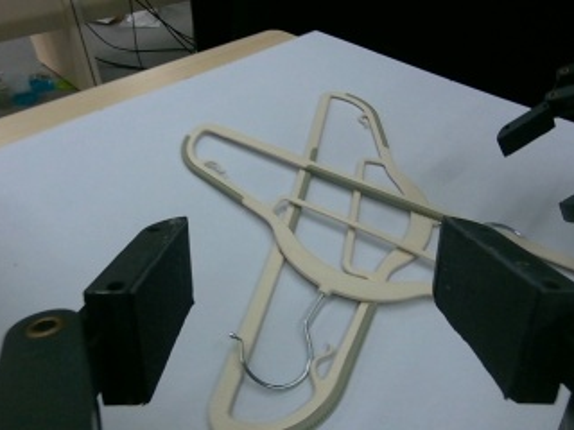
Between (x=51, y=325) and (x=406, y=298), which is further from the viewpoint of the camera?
(x=406, y=298)

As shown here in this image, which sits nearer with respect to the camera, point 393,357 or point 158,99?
point 393,357

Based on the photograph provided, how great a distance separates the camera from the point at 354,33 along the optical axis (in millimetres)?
1195

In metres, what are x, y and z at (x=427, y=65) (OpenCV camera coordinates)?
(0.386, -0.412, 1.068)

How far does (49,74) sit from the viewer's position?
1918mm

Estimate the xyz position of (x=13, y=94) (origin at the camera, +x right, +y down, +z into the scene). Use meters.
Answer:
(-1.250, -0.553, 1.752)

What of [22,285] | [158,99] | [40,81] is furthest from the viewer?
[40,81]

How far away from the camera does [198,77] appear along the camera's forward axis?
52.0cm

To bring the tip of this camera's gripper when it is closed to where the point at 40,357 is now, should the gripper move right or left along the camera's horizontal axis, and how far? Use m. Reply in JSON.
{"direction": "left", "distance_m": 0.045}

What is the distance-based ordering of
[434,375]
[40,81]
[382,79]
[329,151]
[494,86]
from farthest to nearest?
1. [40,81]
2. [494,86]
3. [382,79]
4. [329,151]
5. [434,375]

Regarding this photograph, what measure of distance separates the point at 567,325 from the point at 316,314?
211 mm

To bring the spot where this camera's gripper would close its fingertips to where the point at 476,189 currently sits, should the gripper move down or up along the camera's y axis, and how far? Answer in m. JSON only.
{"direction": "up", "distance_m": 0.033}

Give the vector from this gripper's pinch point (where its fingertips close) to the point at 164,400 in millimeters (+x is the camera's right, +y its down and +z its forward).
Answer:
(-80, 100, 110)

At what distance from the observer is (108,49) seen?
2.129 m

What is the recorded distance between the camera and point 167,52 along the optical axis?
2.146m

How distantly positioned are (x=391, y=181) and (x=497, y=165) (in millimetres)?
125

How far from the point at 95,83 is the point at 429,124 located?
1.673 meters

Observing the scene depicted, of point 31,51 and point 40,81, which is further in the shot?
point 31,51

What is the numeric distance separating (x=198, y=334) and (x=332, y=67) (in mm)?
447

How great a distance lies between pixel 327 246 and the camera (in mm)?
318

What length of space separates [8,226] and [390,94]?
450 millimetres

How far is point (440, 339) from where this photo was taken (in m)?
0.264

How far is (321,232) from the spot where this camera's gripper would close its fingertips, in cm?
21.6

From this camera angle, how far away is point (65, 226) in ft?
1.034

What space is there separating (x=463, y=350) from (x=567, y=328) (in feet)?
0.703

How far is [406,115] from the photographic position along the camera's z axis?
1.565ft

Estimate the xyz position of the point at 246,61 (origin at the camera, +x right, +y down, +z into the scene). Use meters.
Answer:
(-0.059, -0.222, 0.562)
